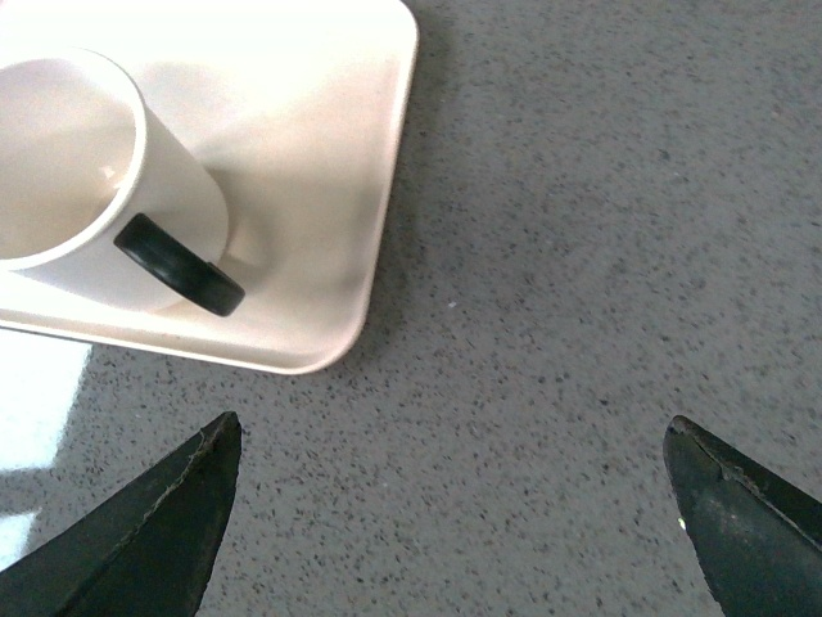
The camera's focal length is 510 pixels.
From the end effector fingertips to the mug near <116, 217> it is 151 mm.
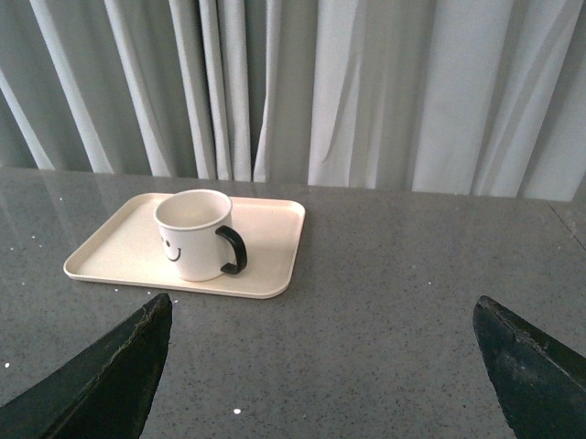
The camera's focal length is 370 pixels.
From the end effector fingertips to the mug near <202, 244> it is 335 mm.
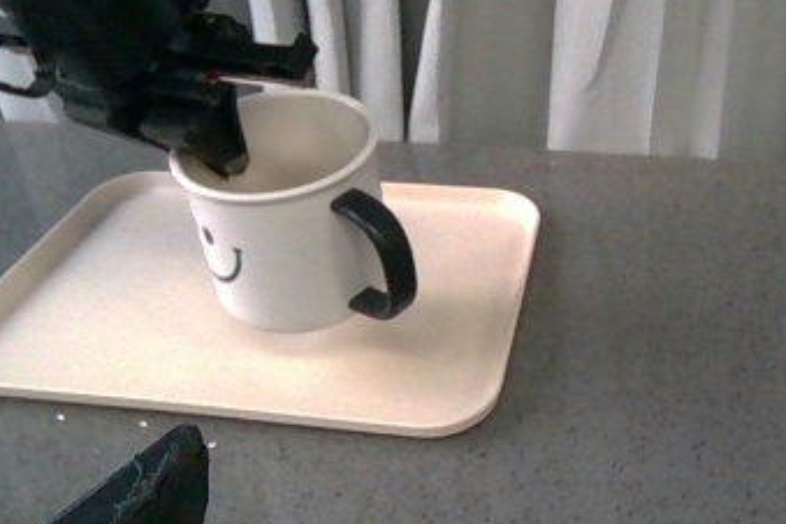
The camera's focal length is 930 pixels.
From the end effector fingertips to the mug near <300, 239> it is 331 mm.
